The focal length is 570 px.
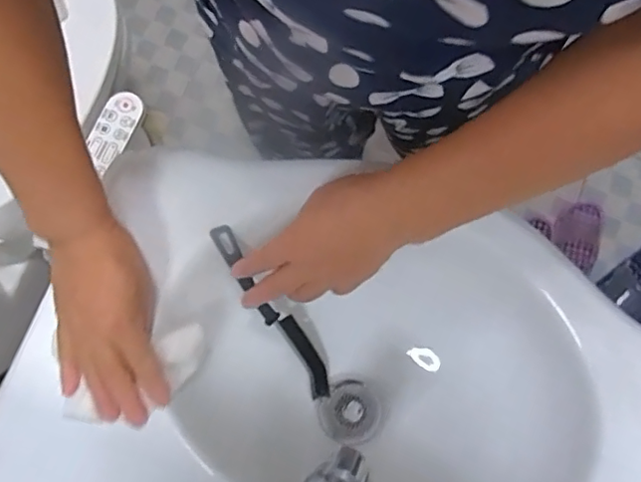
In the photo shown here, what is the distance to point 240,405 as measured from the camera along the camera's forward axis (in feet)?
1.758

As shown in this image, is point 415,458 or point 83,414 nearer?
point 83,414

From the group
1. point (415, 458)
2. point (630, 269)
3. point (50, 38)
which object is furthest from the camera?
point (630, 269)

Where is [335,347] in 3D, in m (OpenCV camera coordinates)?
(0.016, 0.108, 0.582)

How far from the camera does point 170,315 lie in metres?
0.500

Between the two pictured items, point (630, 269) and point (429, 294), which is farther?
point (630, 269)

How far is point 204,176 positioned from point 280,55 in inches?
5.20

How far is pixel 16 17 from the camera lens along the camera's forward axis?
0.320m

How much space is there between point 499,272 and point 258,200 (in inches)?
9.16

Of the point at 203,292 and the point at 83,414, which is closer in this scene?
the point at 83,414

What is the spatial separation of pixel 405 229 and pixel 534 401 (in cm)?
22.4

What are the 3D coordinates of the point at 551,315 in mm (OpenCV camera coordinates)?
(205, 66, 505)

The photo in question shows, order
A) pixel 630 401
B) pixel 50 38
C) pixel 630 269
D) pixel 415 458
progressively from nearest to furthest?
1. pixel 50 38
2. pixel 630 401
3. pixel 415 458
4. pixel 630 269

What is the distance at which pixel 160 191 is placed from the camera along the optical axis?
503mm

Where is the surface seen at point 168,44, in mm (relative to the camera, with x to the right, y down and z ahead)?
(-361, -467, 1356)

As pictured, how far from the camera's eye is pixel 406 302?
1.848 feet

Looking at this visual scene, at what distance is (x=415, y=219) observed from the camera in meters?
0.385

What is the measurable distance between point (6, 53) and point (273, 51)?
0.617 feet

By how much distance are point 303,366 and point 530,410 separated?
218 millimetres

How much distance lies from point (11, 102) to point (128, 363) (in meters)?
0.218

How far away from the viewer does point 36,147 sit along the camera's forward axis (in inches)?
14.25

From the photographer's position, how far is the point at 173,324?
50.1 centimetres

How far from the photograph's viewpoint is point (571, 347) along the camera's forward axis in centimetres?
49.5
